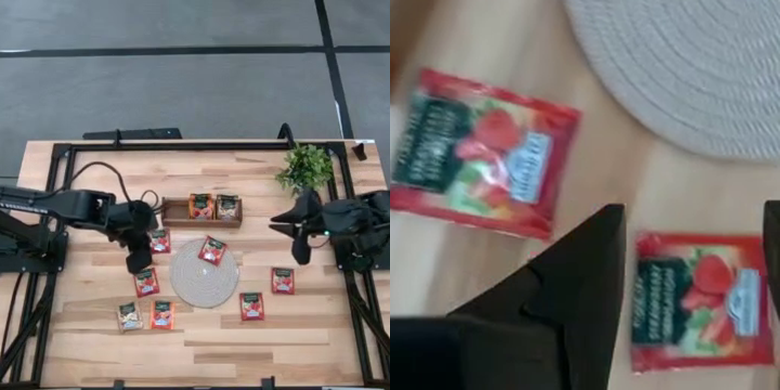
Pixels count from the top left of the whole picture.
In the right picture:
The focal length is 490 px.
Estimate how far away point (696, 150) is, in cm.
24.8
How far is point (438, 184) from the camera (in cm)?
21.8
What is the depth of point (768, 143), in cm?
25.8
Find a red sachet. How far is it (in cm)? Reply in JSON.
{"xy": [694, 303], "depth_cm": 24.2}
